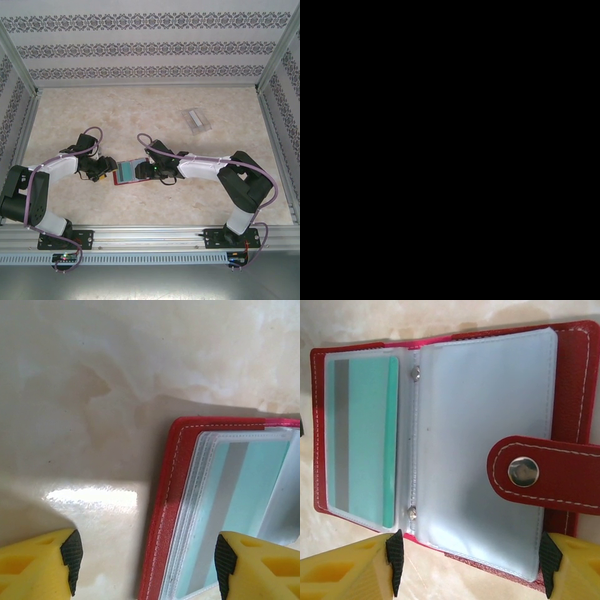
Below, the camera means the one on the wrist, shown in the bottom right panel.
**Question:** Report the horizontal and vertical correction that brings the gripper in line with the metal snap at x=523, y=472.
**Answer:** Right: 1.8 cm, then up: 2.8 cm

**Question:** In the image from the wrist camera, what shift lines the gripper up on the teal credit card at x=363, y=437?
**Answer:** Left: 5.7 cm, then up: 2.2 cm

**Question:** Distance of the teal credit card at x=363, y=437 from the lens?
**Answer:** 13.1 cm

